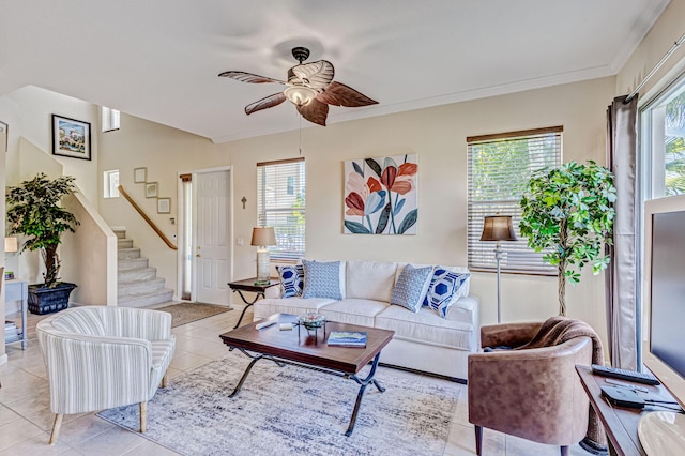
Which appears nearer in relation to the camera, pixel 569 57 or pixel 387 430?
pixel 387 430

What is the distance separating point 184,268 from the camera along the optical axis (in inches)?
235

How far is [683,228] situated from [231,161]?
5.22 meters

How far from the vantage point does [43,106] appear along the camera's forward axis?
6.05 metres

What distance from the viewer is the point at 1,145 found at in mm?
3104

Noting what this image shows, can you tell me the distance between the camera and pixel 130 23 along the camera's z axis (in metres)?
2.38

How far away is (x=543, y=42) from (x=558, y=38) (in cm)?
10

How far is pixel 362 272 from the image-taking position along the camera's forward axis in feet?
12.8

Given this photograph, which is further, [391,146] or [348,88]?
[391,146]

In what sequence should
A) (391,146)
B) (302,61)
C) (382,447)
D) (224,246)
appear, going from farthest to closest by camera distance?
(224,246), (391,146), (302,61), (382,447)

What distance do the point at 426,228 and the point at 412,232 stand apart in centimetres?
17

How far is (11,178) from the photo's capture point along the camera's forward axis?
5145 millimetres

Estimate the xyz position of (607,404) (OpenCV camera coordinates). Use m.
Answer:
(1.05, 0.70, 1.33)

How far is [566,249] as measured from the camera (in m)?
2.84

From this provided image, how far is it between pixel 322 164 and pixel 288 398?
2.92 m

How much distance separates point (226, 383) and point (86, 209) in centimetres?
391

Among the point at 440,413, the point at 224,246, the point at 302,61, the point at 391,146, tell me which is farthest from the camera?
the point at 224,246

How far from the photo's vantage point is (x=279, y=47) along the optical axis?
2.71 m

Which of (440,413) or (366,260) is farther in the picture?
(366,260)

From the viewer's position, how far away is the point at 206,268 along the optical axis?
570 cm

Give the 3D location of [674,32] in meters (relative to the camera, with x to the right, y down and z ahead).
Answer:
(2.01, -1.18, 2.04)

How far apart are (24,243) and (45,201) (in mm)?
932

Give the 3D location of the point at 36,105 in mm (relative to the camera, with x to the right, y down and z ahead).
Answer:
(-5381, -2158, 5949)
